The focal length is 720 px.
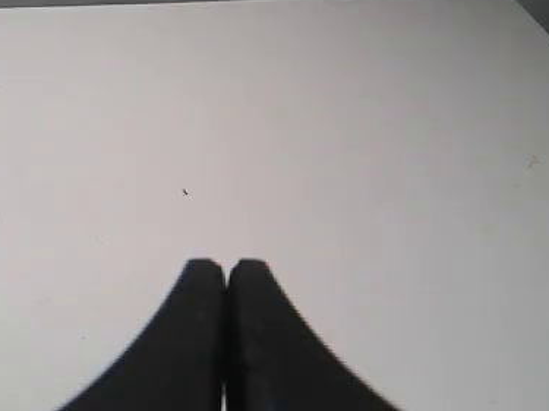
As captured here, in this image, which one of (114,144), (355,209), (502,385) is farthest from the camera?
(114,144)

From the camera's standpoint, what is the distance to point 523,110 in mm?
502

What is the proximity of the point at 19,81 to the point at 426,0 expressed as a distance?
0.358m

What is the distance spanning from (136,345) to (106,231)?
1.042ft

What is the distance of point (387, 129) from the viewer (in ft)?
1.579

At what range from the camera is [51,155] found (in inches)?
17.70

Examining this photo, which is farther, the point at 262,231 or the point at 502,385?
the point at 262,231

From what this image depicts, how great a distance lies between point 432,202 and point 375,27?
230 mm

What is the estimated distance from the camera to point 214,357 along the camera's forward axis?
0.089m

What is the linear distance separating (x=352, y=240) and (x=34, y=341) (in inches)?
6.73

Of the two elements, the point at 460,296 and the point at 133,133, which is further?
the point at 133,133

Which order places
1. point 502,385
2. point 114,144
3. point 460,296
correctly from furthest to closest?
point 114,144 > point 460,296 > point 502,385

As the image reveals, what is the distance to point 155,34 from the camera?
1.923 feet

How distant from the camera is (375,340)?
34.4cm

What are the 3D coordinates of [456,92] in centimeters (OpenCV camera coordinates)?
(12.8, -8.0, 52.0)

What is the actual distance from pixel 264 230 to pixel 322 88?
0.526 ft

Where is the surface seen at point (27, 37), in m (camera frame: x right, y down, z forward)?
(-0.205, -0.139, 0.577)

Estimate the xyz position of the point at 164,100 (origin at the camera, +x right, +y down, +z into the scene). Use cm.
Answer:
(-7.8, -7.5, 50.4)

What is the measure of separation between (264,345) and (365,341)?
0.859 feet

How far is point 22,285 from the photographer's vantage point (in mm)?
362

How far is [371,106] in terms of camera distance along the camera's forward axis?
50.4 cm

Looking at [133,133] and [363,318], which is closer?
[363,318]

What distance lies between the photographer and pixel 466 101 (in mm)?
509
